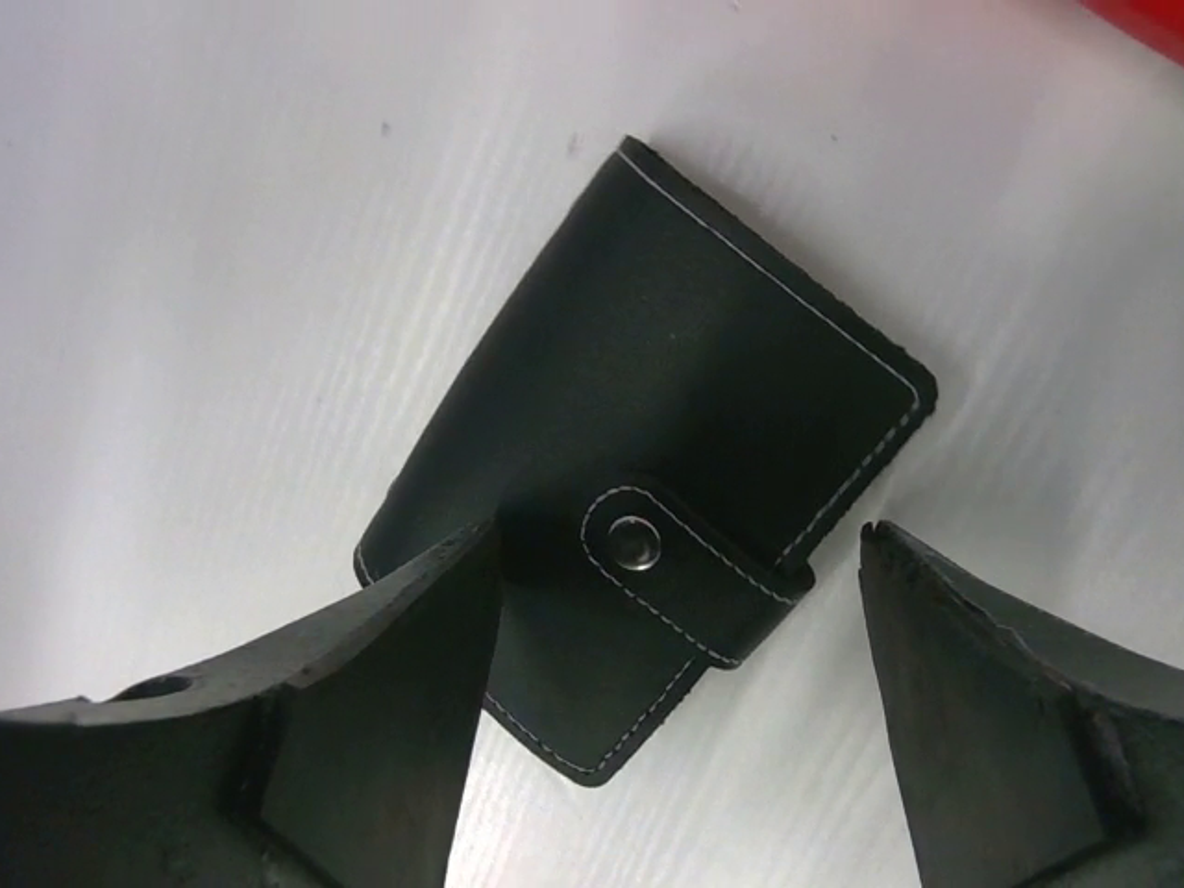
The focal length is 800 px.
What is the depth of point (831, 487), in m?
0.135
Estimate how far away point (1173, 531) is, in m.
0.139
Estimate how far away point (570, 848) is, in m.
0.185
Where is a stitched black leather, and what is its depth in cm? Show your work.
Pixel: (681, 393)
Opposite edges: (470, 359), (794, 602)
Apparent span = sqrt((794 - 470)^2 + (602 - 359)^2) = 405 px
Real span: about 7.5 cm
Depth = focal length * real span / apparent span = 800 * 7.5 / 405 = 14.8 cm
